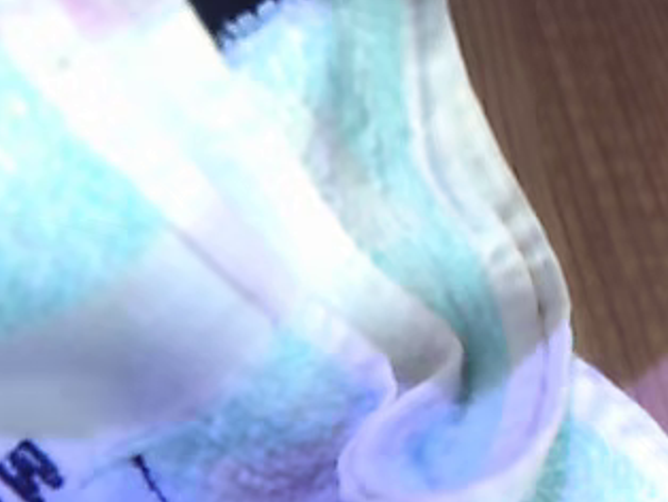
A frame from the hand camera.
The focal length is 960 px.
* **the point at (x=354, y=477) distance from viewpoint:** 0.111 m
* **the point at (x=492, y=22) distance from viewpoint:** 0.185 m
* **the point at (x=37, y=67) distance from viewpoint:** 0.105 m
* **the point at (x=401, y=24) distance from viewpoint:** 0.131 m
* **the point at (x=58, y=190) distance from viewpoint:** 0.106 m
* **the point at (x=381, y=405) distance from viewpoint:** 0.124 m
